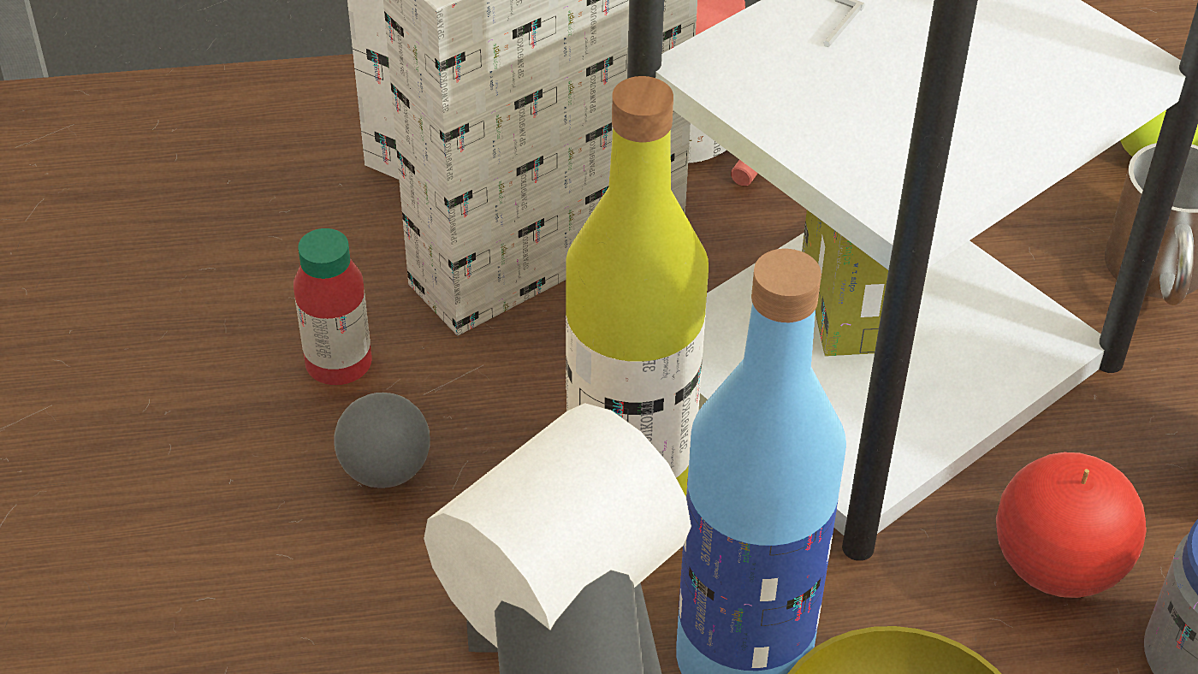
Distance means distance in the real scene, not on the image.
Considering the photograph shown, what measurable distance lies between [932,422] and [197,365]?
0.461m

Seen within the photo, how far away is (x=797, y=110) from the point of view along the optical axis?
3.381 ft

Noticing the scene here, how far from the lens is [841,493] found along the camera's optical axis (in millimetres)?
1133

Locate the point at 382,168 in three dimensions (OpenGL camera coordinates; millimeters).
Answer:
(-151, 118, -1344)

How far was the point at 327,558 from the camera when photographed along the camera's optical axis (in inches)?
44.09

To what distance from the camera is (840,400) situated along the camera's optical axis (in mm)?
1183

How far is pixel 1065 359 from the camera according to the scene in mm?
1209

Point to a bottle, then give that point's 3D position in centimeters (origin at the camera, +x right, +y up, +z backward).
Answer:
(639, 286), at (2.1, 2.6, -99.2)

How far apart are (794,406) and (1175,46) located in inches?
27.54

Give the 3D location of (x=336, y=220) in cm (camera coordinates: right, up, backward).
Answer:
(-17.9, 8.0, -131.4)

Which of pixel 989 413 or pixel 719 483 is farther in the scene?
pixel 989 413

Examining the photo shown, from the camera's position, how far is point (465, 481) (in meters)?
1.160

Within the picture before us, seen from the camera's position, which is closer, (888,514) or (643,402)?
(643,402)

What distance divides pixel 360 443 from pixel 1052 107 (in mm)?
432

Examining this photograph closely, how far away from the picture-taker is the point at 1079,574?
41.76 inches

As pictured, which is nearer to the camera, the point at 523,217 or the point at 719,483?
the point at 719,483

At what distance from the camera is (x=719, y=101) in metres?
1.035

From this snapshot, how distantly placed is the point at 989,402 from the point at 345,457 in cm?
39.4
